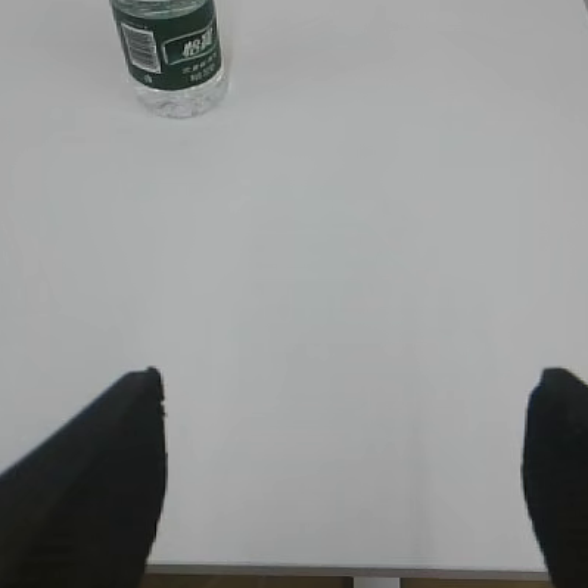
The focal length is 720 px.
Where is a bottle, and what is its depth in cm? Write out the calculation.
Location: (164, 18)
Edge pixels: (113, 22), (215, 6)
Size in the image = √((215 − 113)² + (22 − 6)²) = 103 px
Physical size ≈ 5.9 cm
Depth = focal length × physical size / size in the image = 720 × 5.9 / 103 = 41.2 cm
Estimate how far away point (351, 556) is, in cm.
31.2
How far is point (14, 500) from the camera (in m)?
0.078
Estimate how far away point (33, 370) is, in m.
0.351
